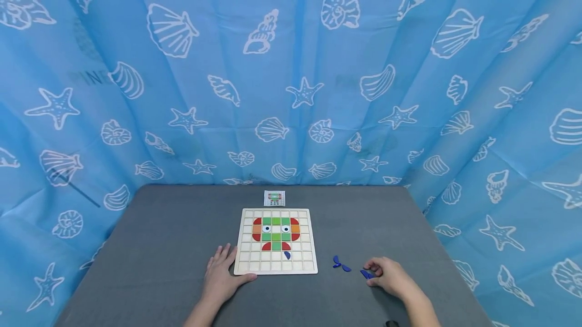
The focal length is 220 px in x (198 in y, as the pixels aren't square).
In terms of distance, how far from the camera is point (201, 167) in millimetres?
744

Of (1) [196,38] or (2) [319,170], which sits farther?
(2) [319,170]

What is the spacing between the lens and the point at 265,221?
694 mm

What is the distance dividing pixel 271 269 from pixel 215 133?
17.89 inches

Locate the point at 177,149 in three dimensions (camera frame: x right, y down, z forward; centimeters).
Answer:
(-35.1, -4.7, 68.8)

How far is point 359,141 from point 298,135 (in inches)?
7.51

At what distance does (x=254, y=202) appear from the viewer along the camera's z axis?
2.497 feet

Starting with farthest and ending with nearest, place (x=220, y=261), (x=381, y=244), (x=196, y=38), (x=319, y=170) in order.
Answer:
(x=319, y=170)
(x=381, y=244)
(x=220, y=261)
(x=196, y=38)

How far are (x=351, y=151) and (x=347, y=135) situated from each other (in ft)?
0.292

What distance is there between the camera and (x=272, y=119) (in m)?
0.608

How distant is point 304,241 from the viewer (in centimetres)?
65.1

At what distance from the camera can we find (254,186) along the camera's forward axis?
838mm

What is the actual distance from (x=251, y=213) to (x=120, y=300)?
1.283 feet

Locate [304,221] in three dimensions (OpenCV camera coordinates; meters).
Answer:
(0.056, 0.213, 0.701)

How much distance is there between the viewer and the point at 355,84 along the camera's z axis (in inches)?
20.91

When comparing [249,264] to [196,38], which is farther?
[249,264]

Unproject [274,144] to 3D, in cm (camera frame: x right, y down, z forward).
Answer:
(-3.9, -6.3, 68.1)

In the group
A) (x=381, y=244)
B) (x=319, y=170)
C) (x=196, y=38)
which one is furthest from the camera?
(x=319, y=170)

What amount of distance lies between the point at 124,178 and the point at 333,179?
2.371 feet

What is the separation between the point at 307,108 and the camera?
0.585m

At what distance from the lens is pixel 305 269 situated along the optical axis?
0.591 metres

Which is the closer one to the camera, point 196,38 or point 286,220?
point 196,38

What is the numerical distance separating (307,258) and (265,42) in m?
0.615
